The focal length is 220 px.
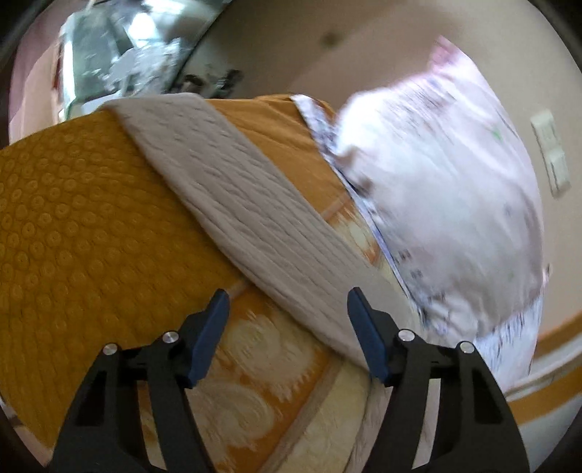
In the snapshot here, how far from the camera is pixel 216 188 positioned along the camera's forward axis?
5.93 inches

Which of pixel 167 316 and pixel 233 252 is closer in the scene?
pixel 167 316

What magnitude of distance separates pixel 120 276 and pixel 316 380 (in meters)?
0.155

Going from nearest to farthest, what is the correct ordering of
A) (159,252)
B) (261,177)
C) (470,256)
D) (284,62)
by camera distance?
(159,252)
(261,177)
(470,256)
(284,62)

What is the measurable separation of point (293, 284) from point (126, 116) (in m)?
0.180

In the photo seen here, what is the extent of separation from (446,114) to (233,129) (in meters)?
0.308

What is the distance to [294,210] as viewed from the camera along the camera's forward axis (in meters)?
0.205

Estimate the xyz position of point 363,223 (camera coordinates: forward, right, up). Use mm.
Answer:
(327, 112, 22)

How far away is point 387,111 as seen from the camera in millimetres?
276

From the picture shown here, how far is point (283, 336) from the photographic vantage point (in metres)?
0.149

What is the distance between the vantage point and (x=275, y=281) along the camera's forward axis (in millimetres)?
154

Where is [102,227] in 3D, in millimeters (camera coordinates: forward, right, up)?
(88, -100, 5)

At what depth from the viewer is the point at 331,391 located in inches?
6.11

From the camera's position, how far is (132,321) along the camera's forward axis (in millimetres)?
85

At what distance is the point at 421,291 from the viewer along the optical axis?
0.326 meters

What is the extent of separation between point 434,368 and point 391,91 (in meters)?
0.379

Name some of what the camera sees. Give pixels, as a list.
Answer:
- orange quilted bedcover (73, 218)
- long grey knit band (232, 189)

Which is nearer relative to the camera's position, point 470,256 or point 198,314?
point 198,314
